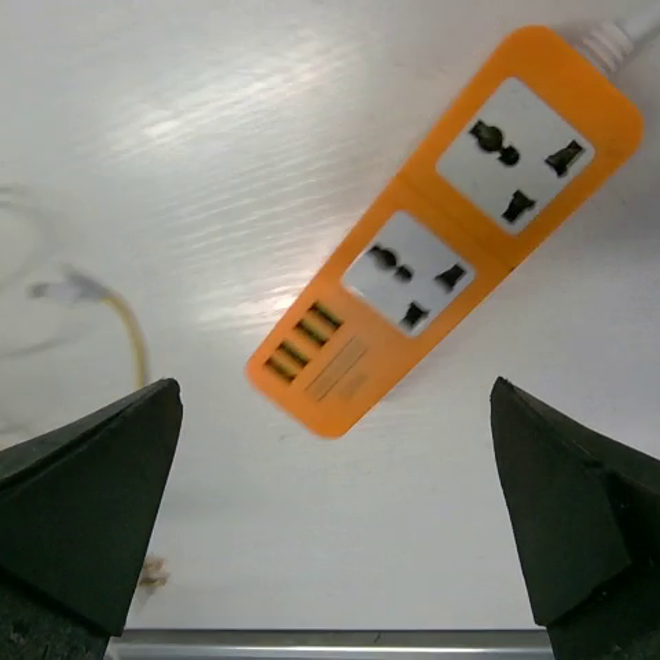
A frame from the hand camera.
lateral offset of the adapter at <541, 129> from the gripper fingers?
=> About 2.3 in right.
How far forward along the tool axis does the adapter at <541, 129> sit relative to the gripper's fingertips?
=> The adapter at <541, 129>: 2.3 in.
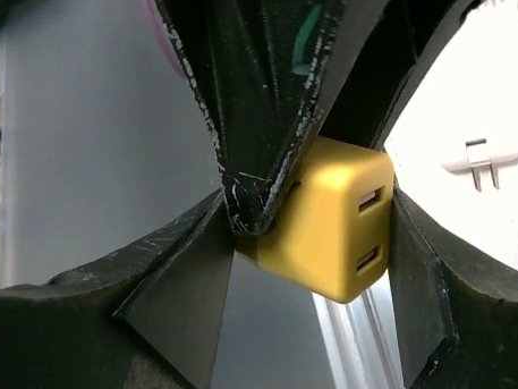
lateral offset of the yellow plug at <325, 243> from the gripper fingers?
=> About 0.2 in right.
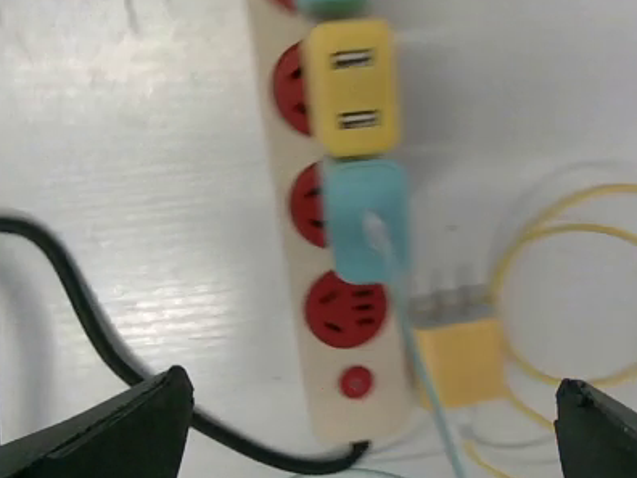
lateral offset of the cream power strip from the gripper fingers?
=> About 0.6 in left.
